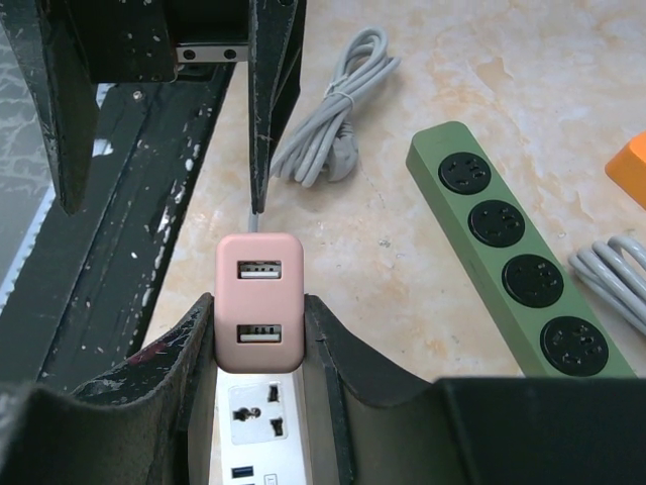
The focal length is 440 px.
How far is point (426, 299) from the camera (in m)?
0.311
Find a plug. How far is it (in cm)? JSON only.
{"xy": [259, 258], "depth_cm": 12.4}
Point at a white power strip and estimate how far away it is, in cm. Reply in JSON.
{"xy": [259, 416], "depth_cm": 26.4}
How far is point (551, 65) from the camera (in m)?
0.386
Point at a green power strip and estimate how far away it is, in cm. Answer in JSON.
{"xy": [554, 333], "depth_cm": 26.1}
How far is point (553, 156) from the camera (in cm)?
34.7
